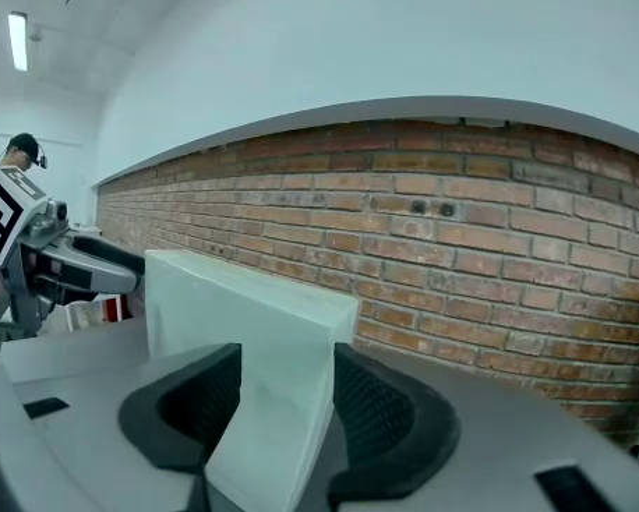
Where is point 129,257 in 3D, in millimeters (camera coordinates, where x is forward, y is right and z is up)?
(199, -233, -6)

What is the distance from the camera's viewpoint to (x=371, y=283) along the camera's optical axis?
0.588m

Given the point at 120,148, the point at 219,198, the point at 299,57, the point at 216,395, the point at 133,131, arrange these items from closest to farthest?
the point at 216,395
the point at 299,57
the point at 219,198
the point at 133,131
the point at 120,148

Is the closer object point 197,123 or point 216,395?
point 216,395

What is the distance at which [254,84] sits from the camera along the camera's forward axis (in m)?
0.540

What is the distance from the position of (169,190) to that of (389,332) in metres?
1.332

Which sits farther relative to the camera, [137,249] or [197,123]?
[137,249]

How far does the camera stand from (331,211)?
2.044ft

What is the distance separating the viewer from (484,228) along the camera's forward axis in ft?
1.494

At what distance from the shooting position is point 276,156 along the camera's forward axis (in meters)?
0.690

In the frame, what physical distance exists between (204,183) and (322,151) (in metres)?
0.623

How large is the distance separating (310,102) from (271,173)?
11.81 inches

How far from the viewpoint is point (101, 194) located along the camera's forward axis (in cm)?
208.9

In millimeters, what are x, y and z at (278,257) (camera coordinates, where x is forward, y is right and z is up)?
(719, -142, -6)

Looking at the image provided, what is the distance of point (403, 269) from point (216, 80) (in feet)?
3.167

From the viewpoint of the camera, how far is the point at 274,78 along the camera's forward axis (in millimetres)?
507

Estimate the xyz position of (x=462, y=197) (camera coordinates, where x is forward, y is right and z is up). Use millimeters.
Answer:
(471, 357, 138)

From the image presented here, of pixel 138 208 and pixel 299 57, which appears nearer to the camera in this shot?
pixel 299 57

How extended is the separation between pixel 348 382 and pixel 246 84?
827 mm

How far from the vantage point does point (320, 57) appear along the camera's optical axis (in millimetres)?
440

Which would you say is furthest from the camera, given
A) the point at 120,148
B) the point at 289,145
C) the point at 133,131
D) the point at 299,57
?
the point at 120,148

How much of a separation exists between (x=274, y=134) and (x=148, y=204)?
1.176 metres

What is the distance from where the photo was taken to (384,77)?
15.20 inches
